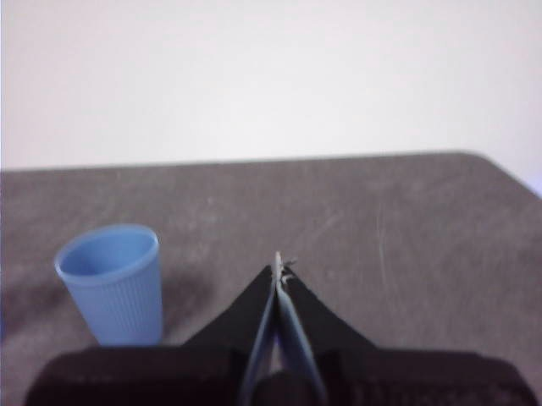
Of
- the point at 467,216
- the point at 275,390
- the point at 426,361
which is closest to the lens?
the point at 426,361

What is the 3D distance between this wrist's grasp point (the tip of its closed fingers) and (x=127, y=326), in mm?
261

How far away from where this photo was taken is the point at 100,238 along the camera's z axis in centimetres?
36.9

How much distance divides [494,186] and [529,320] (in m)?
0.329

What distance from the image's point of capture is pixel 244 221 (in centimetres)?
57.9

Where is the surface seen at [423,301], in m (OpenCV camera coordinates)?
(0.156, 0.108, 0.413)

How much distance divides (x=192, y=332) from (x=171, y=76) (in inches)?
19.94

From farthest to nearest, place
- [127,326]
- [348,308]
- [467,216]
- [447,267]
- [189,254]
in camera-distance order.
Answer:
[467,216] → [189,254] → [447,267] → [348,308] → [127,326]

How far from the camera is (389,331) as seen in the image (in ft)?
1.240

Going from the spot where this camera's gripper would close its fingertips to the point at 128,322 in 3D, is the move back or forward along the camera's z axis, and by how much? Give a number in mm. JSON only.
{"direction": "forward", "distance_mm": 205}

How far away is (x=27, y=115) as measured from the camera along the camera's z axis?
744 millimetres

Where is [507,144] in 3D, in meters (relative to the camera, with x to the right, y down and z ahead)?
(0.483, -0.121, 0.806)

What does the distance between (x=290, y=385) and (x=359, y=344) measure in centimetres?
1.7

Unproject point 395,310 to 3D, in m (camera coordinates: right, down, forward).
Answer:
(0.123, 0.115, 0.403)

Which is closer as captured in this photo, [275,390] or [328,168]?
[275,390]

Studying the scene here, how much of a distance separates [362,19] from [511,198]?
393mm

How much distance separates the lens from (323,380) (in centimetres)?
6.9

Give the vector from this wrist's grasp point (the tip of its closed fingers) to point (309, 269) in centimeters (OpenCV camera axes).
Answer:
(3.9, 5.8, 33.6)

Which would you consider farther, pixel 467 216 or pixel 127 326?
pixel 467 216

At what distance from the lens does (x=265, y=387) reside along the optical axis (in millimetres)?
77

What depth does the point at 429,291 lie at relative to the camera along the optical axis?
0.428 meters

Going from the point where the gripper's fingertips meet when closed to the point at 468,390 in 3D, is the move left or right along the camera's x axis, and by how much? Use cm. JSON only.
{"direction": "right", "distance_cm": 2.7}

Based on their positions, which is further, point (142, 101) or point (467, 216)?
point (142, 101)

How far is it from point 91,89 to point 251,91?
0.981 ft

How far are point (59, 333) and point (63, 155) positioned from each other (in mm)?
509

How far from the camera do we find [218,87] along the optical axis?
0.730 metres

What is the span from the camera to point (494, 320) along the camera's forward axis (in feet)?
1.266
